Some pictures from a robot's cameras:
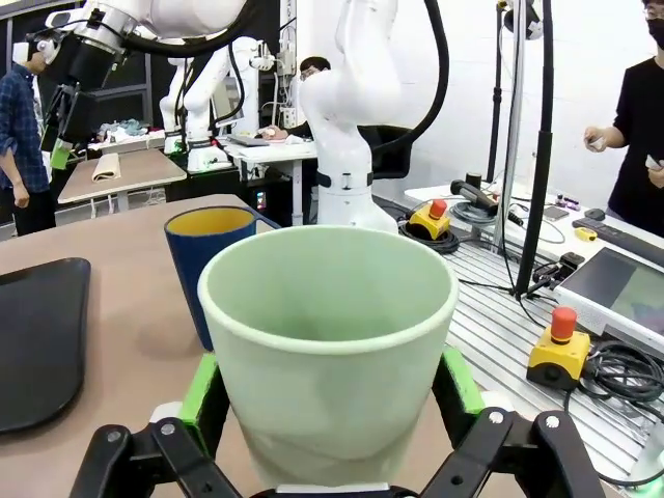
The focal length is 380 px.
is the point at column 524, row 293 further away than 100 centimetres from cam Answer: No.
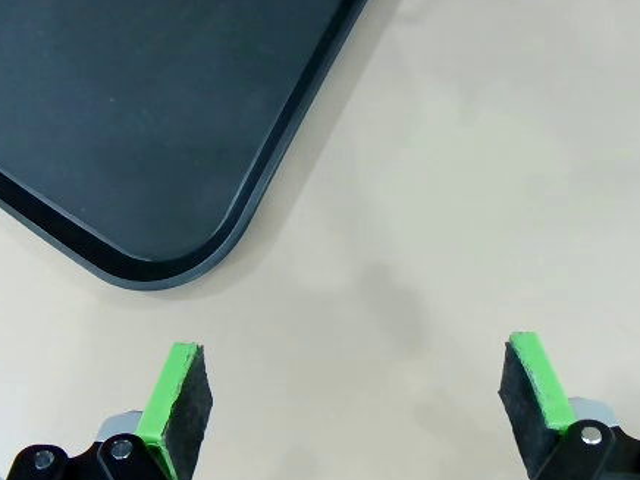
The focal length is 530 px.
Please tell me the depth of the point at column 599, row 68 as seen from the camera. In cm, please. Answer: 23.9 centimetres.
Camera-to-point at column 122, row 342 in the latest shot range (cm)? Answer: 26.6 centimetres.
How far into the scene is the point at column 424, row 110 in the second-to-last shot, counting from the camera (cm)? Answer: 302.1 centimetres.
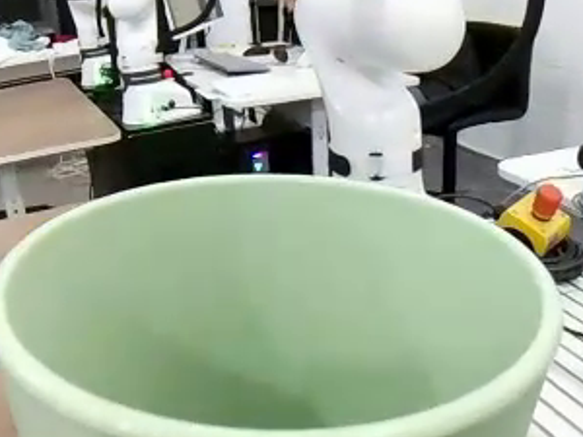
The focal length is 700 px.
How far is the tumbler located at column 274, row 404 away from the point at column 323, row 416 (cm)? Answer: 1.1 centimetres.
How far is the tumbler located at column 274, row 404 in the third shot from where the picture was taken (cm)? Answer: 14.6 centimetres.
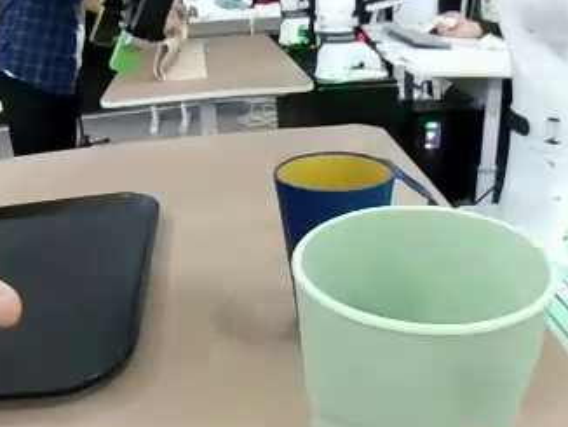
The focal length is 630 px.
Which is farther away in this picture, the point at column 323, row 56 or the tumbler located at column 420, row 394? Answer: The point at column 323, row 56.
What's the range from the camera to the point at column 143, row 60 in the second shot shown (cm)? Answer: 26.9 centimetres.
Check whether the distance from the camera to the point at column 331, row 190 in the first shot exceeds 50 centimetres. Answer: Yes.
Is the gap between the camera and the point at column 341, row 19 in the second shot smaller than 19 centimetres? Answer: No.
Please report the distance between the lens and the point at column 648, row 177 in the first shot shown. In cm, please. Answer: 95.8 centimetres.
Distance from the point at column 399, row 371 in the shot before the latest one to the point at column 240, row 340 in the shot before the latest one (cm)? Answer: 3.3 centimetres.
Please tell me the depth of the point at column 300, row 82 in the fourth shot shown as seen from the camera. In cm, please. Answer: 179.6 centimetres.
